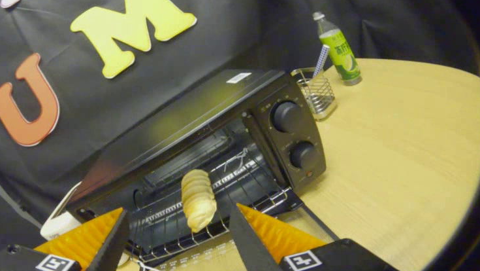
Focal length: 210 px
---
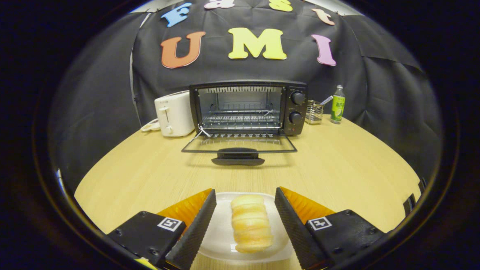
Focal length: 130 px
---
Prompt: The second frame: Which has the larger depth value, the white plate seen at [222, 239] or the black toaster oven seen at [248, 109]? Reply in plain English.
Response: It's the black toaster oven.

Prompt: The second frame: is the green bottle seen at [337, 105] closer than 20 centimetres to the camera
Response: Nope.

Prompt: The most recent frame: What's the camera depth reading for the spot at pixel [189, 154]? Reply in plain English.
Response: 35.1 centimetres.

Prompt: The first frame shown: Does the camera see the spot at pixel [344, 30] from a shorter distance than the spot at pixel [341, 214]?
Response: Nope.

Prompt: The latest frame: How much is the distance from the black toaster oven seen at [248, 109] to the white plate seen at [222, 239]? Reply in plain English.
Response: approx 52.0 centimetres

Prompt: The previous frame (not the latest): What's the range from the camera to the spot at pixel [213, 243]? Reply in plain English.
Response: Maybe 29.5 centimetres.

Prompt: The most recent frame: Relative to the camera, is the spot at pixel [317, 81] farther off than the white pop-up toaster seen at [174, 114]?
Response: Yep.

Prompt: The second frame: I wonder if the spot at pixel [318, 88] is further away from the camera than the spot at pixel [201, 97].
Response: Yep.

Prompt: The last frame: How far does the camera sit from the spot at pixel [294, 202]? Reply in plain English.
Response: Maybe 10.0 centimetres.

